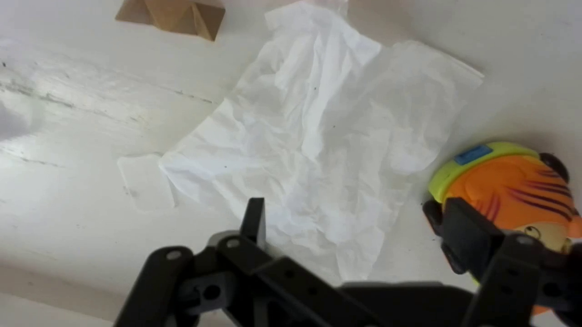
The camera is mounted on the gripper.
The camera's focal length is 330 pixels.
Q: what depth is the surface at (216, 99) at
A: Looks like 24.9cm.
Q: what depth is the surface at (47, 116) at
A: Looks like 26.0cm.
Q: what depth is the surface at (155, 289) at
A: Looks like 9.2cm.
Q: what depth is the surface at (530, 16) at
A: Looks like 21.6cm.
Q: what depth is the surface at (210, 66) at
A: Looks like 23.9cm.
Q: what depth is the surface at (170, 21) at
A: Looks like 20.8cm.
